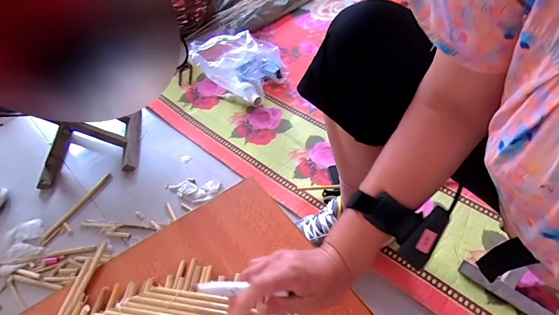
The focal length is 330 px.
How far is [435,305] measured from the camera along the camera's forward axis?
2.027 feet

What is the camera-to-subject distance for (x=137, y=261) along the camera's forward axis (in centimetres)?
46.5

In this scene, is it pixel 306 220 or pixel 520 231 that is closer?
pixel 520 231

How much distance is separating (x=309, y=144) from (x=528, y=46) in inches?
27.20

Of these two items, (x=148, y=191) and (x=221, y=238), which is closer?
(x=221, y=238)

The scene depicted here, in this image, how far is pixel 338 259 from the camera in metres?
0.358

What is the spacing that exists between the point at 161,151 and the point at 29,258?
37.4cm

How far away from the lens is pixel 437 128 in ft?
1.110

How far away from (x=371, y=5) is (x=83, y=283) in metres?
0.510

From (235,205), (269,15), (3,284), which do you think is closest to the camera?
(235,205)

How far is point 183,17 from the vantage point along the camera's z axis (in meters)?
1.161

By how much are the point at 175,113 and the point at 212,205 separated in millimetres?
516

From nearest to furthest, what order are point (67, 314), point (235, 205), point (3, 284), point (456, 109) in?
1. point (456, 109)
2. point (67, 314)
3. point (235, 205)
4. point (3, 284)

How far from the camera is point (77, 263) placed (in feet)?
2.304

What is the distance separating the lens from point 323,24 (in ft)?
4.181

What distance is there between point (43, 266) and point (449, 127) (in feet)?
2.683

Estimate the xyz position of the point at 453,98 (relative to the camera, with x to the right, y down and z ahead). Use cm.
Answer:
(16.8, -5.7, 31.7)

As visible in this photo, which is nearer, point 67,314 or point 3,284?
point 67,314

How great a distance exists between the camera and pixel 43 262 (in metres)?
0.709

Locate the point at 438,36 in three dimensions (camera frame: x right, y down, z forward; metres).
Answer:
(0.130, -0.098, 0.267)

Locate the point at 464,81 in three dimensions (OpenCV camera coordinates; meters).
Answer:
(0.170, -0.069, 0.300)

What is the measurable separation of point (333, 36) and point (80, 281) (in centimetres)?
46.1

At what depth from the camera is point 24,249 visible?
2.382ft
